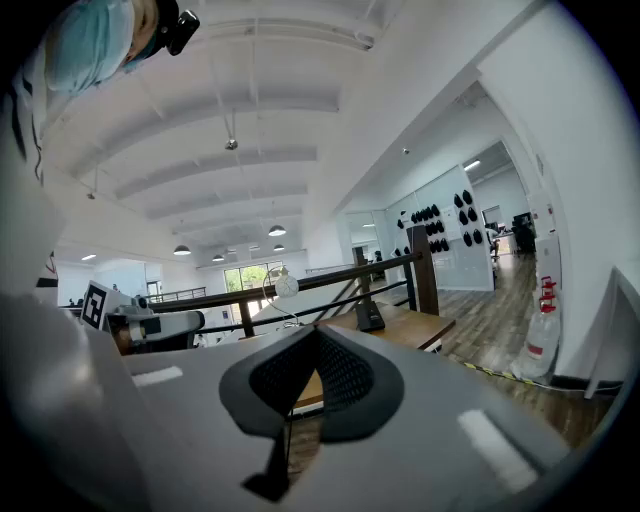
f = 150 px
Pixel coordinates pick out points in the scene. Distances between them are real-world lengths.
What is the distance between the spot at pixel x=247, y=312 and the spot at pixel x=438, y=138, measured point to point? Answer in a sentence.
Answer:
Measured in 3D, the distance from the spot at pixel x=247, y=312 to the spot at pixel x=438, y=138 is 14.4ft.
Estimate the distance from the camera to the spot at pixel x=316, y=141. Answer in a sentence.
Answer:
The picture puts the spot at pixel x=316, y=141 at a depth of 10.3ft.
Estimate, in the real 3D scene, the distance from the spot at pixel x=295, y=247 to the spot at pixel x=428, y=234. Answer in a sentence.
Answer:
Taking depth into account, the spot at pixel x=295, y=247 and the spot at pixel x=428, y=234 are 16.1ft apart.
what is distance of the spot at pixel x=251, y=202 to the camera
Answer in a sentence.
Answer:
The spot at pixel x=251, y=202 lies at roughly 15.7ft from the camera.
